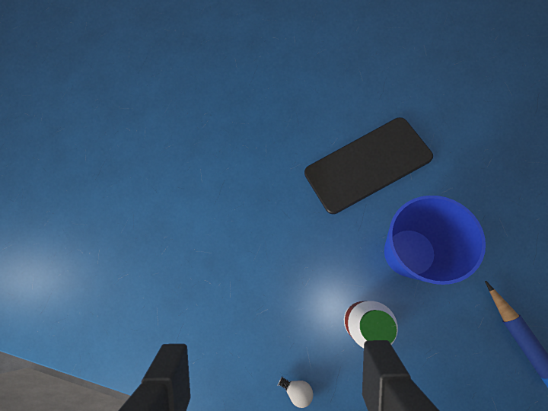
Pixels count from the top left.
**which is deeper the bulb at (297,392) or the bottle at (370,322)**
The bulb.

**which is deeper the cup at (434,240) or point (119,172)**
Point (119,172).

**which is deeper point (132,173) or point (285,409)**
Point (132,173).

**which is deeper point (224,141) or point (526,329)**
Point (224,141).

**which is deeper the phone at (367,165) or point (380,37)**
Point (380,37).

